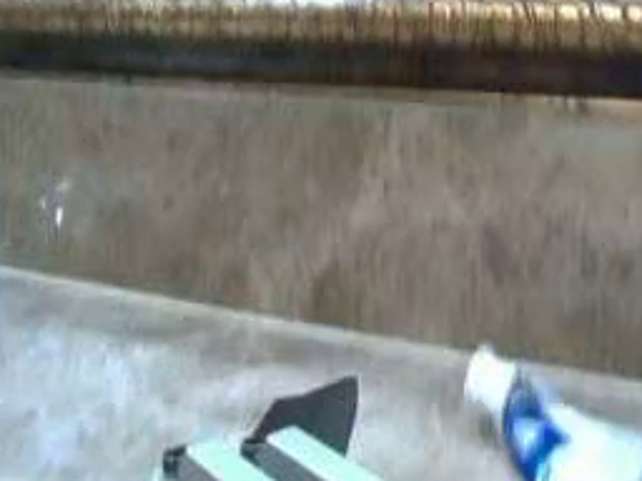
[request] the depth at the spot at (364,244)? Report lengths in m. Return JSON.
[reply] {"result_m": 0.555}
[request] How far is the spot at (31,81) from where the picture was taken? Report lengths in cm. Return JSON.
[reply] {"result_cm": 69.8}
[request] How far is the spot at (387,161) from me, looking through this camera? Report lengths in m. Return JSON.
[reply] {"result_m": 0.531}
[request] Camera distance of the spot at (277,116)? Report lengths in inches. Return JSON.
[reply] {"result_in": 22.6}
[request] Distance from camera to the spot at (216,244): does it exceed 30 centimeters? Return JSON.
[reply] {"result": true}
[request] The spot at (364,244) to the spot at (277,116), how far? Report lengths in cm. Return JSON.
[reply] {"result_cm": 9.0}
